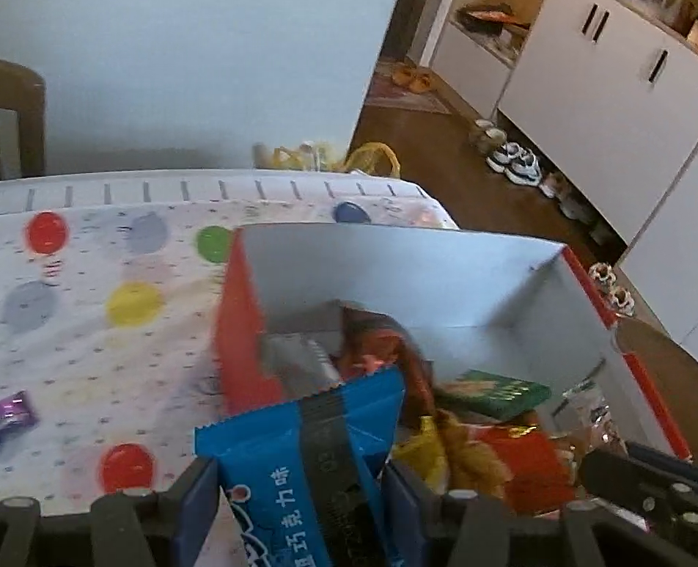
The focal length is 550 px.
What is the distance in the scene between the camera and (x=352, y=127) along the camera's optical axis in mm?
1354

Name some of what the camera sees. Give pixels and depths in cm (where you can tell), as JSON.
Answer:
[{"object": "purple candy", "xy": [4, 416], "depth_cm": 29.7}, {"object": "red box", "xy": [233, 343]}, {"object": "blue packet", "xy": [315, 494], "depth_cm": 12.7}]

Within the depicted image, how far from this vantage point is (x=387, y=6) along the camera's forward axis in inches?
44.48

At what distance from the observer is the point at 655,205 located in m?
1.77

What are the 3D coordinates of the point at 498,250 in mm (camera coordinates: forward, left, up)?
(421, -118, 27)

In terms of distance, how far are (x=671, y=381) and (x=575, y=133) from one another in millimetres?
1829

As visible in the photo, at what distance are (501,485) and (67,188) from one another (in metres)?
0.45

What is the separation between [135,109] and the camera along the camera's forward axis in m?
1.08

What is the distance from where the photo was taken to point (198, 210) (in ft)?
1.60

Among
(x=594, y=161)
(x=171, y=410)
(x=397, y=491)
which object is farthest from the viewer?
(x=594, y=161)

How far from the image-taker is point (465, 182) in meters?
2.24

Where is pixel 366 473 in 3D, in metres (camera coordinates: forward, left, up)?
(0.130, -0.005, -0.047)

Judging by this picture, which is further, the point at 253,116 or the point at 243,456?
the point at 253,116

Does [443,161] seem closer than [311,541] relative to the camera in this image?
No

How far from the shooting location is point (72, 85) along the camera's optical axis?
38.49 inches

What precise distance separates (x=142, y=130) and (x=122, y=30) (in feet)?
0.82

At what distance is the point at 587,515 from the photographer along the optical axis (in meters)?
0.09

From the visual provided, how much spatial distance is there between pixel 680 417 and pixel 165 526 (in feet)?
1.93
